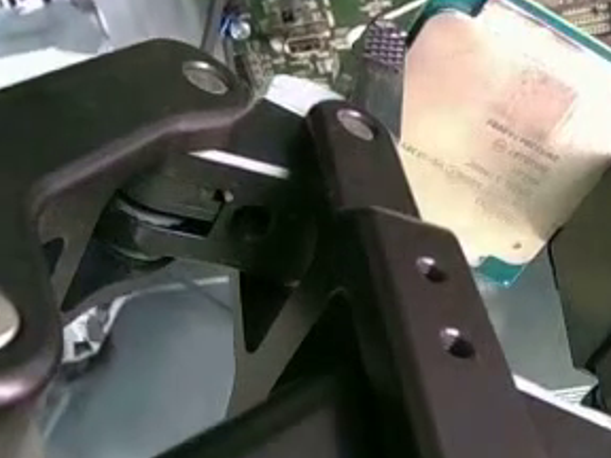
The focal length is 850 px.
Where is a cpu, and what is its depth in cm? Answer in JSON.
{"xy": [514, 153], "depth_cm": 14.9}
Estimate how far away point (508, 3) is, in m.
0.14
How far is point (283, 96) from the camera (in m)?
0.12
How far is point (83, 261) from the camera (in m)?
0.10
